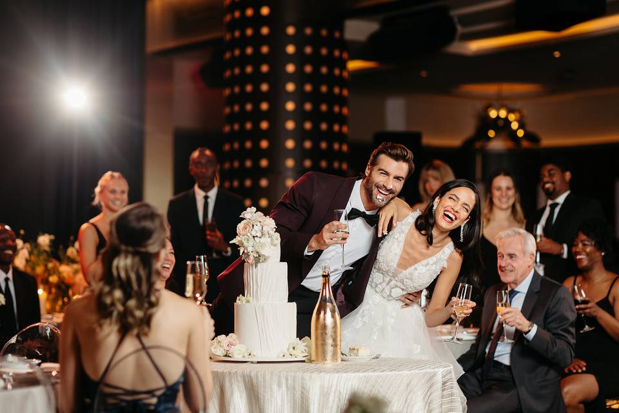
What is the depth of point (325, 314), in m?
3.086
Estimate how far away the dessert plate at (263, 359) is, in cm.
314.6
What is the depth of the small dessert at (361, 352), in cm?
327.0
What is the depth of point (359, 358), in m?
3.227
